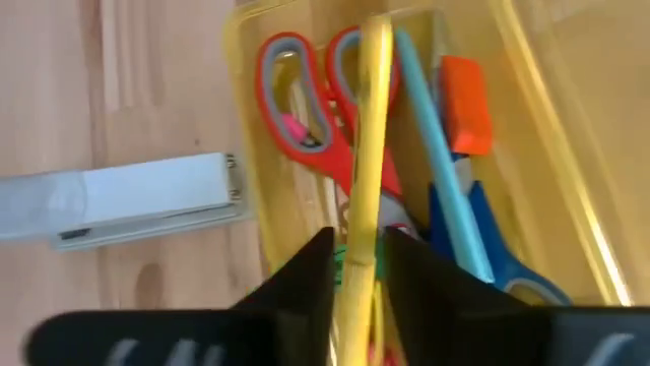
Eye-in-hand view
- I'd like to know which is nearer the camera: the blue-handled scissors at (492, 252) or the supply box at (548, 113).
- The blue-handled scissors.
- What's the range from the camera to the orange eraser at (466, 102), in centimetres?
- 15.0 cm.
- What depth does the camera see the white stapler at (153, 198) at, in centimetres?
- 14.0 cm.
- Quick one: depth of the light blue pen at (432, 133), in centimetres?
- 13.9 cm.
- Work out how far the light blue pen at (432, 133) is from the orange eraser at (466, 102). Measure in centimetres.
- 2.7 cm.
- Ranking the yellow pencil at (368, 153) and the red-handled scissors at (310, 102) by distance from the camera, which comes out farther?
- The red-handled scissors.
